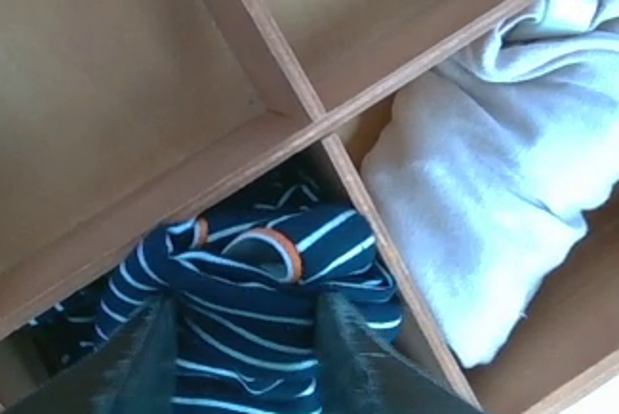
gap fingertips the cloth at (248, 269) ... 1 centimetre
